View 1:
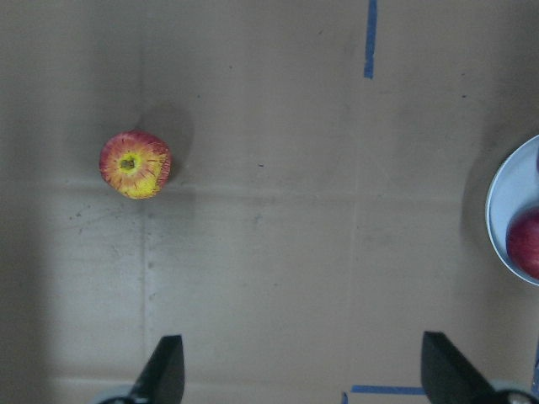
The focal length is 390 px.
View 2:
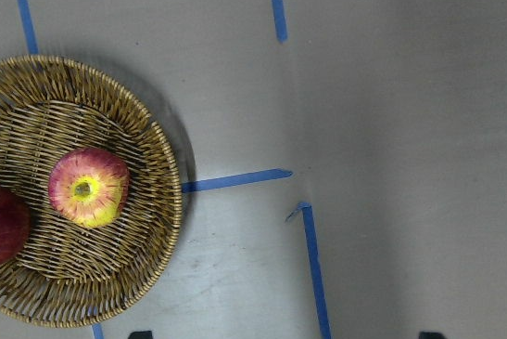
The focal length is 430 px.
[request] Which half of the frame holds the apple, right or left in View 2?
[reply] left
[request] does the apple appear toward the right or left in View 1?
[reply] left
